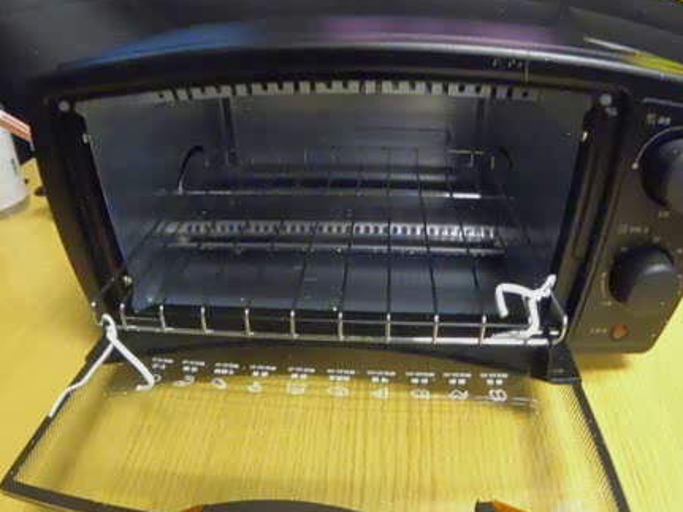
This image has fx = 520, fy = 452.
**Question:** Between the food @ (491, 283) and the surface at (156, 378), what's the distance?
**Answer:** not in the image

**Question:** What is the true 3D distance from the surface at (320, 54) to the surface at (108, 72)?
**Answer:** approximately 8.9 centimetres

**Question:** What distance separates the black toaster oven @ (663, 238) from the camera?
**Answer:** approximately 22.2 centimetres

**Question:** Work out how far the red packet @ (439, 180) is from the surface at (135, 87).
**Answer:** can't see any red packet

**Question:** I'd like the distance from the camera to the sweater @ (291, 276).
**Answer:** not in view

